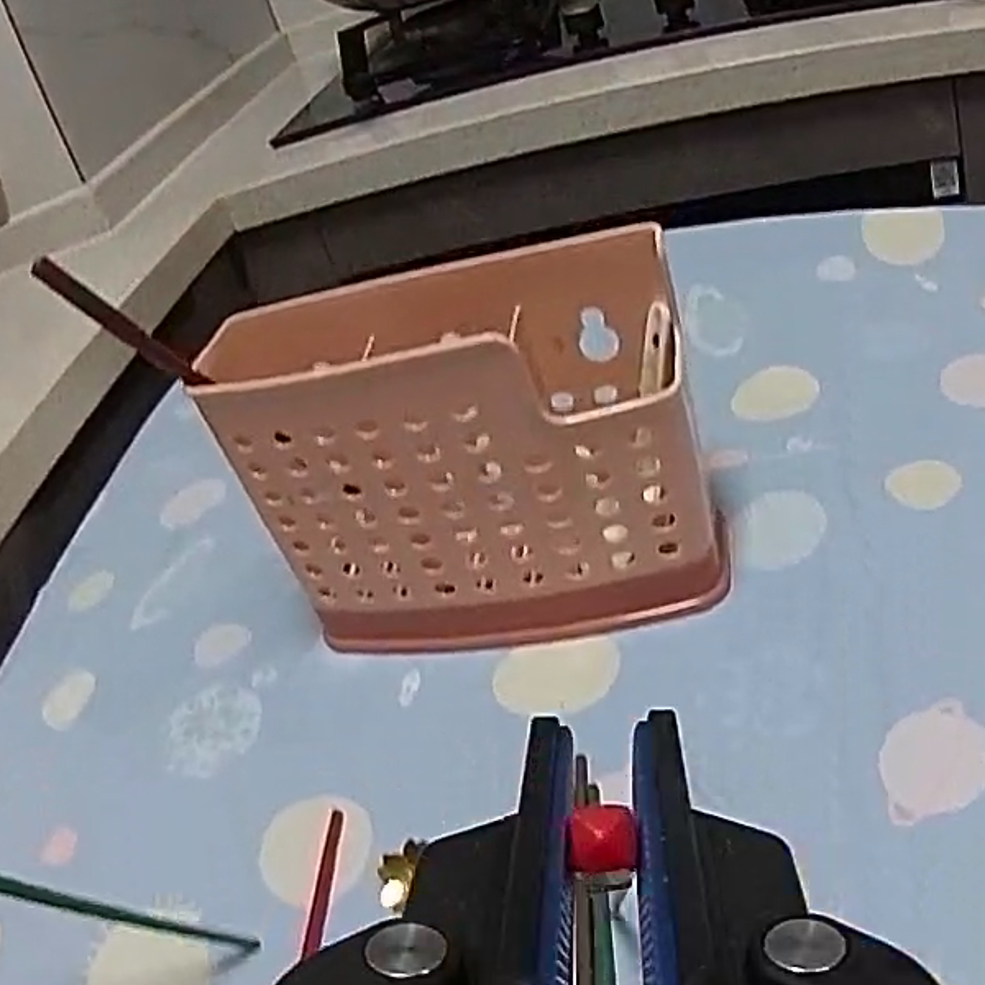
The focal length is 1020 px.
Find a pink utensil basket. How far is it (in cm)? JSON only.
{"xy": [457, 453], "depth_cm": 37.0}
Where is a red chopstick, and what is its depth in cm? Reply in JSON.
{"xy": [110, 319], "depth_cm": 34.1}
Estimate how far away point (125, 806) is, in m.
0.402
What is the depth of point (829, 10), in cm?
84.3
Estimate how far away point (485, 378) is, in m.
0.348
